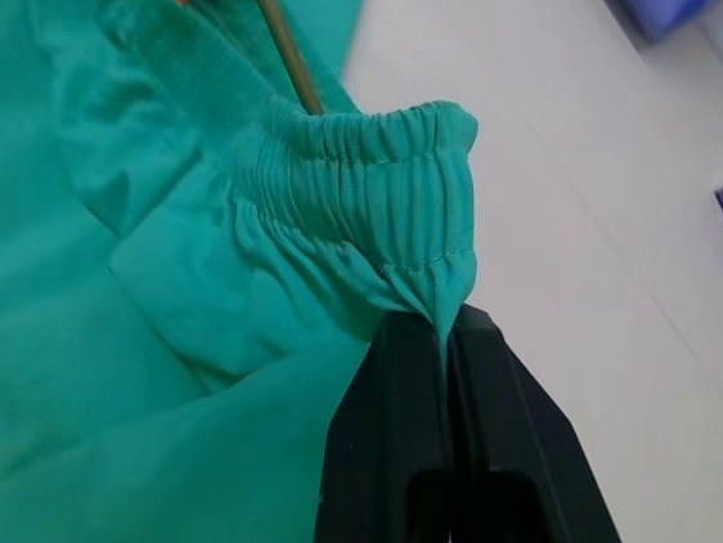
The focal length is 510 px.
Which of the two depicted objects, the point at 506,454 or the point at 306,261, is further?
the point at 306,261

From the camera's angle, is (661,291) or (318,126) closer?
(318,126)

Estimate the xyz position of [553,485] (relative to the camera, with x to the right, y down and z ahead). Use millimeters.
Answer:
(23, 25, 60)

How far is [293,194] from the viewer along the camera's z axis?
0.11 m

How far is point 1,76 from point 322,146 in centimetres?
12.0

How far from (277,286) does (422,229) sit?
45mm

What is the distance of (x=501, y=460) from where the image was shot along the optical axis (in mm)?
60

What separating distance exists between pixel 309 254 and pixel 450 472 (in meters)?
0.06

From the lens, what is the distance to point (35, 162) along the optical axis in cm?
14.8

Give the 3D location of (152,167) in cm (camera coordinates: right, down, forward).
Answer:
(-6.0, -3.0, 14.8)

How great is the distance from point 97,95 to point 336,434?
13.9 cm

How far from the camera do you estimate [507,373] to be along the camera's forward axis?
0.07 m

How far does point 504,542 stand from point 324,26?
0.780 feet

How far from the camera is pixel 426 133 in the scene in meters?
0.09

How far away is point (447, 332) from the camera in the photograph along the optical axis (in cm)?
7.9

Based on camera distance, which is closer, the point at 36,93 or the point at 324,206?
the point at 324,206

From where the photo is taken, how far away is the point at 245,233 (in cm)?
12.3

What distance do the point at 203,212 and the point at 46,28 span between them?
0.08 m

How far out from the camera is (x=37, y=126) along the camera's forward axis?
0.15 m

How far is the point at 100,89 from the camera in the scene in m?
0.16

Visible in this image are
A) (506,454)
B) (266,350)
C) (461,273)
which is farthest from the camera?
(266,350)

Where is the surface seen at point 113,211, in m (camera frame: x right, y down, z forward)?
(-0.069, -0.017, 0.144)

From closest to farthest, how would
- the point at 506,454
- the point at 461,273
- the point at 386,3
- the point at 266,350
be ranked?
the point at 506,454
the point at 461,273
the point at 266,350
the point at 386,3
